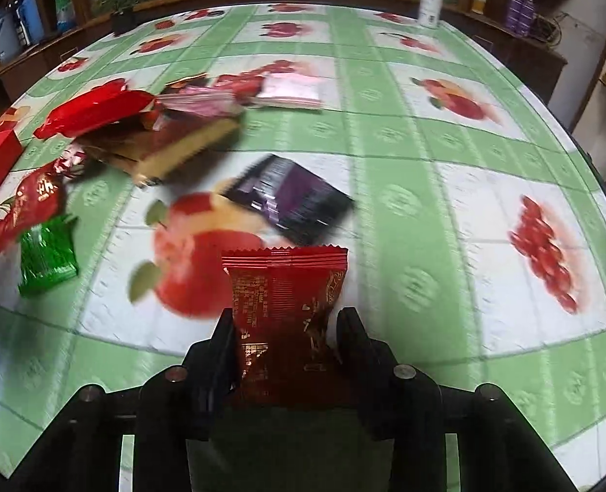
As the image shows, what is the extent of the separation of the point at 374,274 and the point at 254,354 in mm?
72

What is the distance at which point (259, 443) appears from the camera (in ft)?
0.322

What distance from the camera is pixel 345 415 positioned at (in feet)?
0.347

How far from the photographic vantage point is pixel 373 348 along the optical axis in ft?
0.290

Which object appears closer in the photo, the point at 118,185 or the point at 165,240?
the point at 165,240

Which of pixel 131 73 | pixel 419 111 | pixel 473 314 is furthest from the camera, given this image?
pixel 131 73

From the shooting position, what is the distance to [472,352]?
119 millimetres

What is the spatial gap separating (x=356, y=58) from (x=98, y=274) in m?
0.335

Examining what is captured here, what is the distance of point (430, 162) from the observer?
193 mm

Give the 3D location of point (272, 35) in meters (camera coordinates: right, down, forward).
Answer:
(-0.040, -0.298, 0.350)

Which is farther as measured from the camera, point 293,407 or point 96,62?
point 96,62

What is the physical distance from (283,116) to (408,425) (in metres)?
0.216

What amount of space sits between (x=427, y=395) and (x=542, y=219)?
7.35 inches

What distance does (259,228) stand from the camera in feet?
0.510

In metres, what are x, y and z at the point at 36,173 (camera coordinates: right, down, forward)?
(-0.206, -0.056, 0.159)

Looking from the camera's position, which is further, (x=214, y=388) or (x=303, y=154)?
(x=303, y=154)

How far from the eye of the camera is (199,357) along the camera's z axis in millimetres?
83

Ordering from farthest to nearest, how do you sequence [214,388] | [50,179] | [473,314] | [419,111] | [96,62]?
[96,62] > [419,111] > [50,179] > [473,314] > [214,388]

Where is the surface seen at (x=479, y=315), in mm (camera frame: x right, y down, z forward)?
(89, 35, 130)

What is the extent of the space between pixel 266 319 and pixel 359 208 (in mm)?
93

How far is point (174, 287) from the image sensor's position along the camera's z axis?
135 millimetres

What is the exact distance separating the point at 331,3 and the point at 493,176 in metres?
1.203

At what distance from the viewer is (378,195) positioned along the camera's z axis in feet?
0.564
